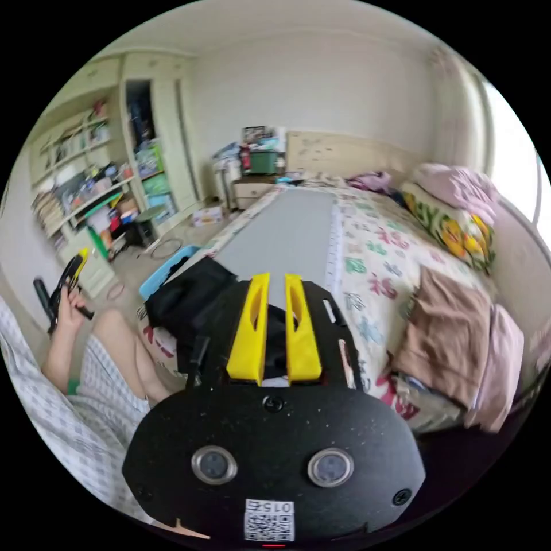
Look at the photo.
nearer the camera? the point at (239, 351) or the point at (159, 230)
A: the point at (159, 230) B: the point at (239, 351)
-> B
nearer the camera? the point at (139, 299) or the point at (398, 235)
A: the point at (139, 299) B: the point at (398, 235)
-> B
nearer the camera? the point at (356, 238) or the point at (392, 343)
A: the point at (356, 238) B: the point at (392, 343)
-> B
Tell me the distance from the viewpoint to the point at (390, 333).
A: 386 mm B: 222 mm
-> A
how far is it the point at (356, 238) to the point at (239, 351)
A: 4713 mm B: 1488 mm C: 2648 mm D: 836 mm
-> D
